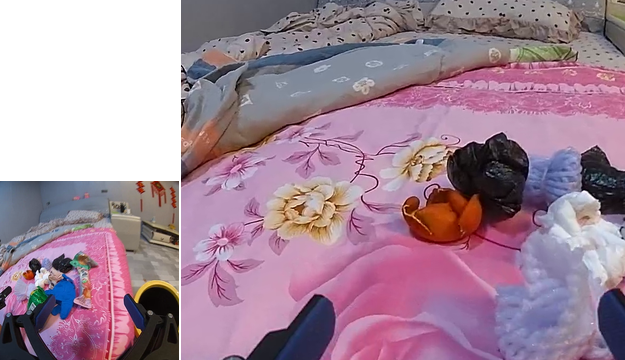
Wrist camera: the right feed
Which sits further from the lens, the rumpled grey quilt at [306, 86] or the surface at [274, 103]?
The rumpled grey quilt at [306, 86].

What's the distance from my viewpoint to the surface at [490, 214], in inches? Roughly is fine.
12in.

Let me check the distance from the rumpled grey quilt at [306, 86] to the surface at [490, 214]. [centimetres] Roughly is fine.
51cm.

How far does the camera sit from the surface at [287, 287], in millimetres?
236mm.

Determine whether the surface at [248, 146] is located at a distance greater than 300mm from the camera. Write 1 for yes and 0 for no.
1

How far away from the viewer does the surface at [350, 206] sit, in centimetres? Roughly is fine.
33cm.

